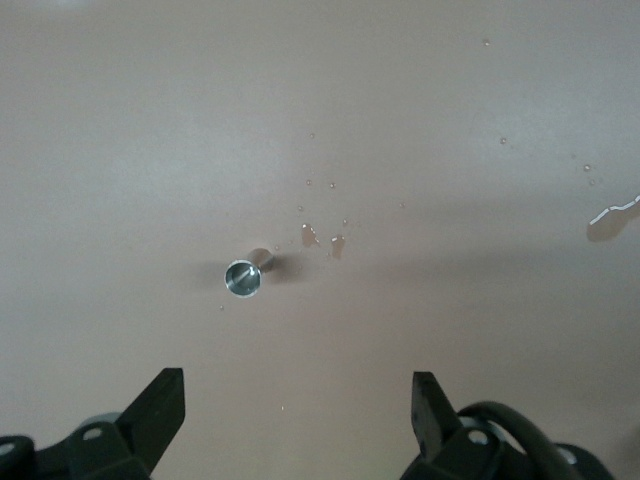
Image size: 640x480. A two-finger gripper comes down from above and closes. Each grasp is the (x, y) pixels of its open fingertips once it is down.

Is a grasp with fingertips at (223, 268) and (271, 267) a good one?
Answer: Yes

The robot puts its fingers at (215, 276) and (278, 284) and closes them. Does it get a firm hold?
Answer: Yes

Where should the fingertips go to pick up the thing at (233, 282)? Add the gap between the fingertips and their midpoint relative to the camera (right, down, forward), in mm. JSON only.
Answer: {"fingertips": [[228, 257], [265, 291]], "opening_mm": 68, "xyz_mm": [-104, 41, 531]}

